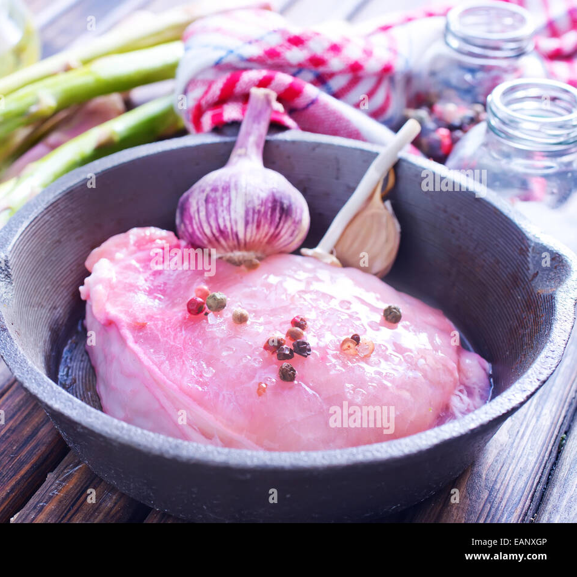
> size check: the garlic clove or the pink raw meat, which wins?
The pink raw meat, in real size.
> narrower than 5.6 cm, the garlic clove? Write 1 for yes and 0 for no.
1
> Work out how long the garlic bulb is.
I'd say 6.5 cm.
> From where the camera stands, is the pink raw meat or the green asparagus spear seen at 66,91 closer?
Looks like the pink raw meat.
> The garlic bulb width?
I'd put it at 4.4 cm.
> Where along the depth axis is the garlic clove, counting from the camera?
Close to 36.1 cm.
